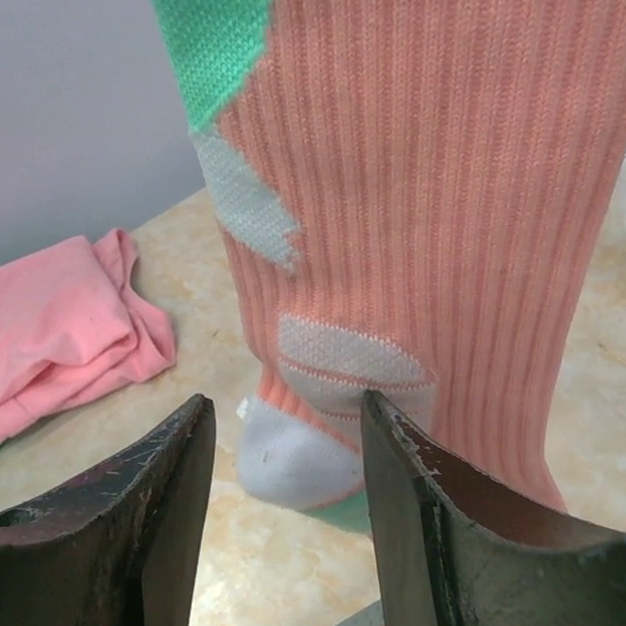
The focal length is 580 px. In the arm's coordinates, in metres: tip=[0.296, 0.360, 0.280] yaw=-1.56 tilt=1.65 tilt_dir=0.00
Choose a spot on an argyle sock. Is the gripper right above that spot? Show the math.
Argyle sock: at (410, 126)
Going straight down, the gripper lands at: (296, 434)
Gap right in the image ≈ 0.035 m
Gap up in the image ≈ 0.016 m
Image right, in the arm's axes = (cos(yaw), sin(yaw)) = (cos(-1.56), sin(-1.56)) = (0.011, -1.000)
Image up, in the arm's axes = (-sin(yaw), cos(yaw)) = (1.000, 0.011)
Move = gap right · image right + gap up · image up = 0.035 · (0.011, -1.000) + 0.016 · (1.000, 0.011) = (0.016, -0.035) m
Goal = tip + move = (0.296, 0.360) + (0.016, -0.035) = (0.312, 0.325) m
Length of the move = √(0.016² + (-0.035)²) = 0.038 m
Lined up (within 0.02 m)? 0.038 ≥ 0.02, so no
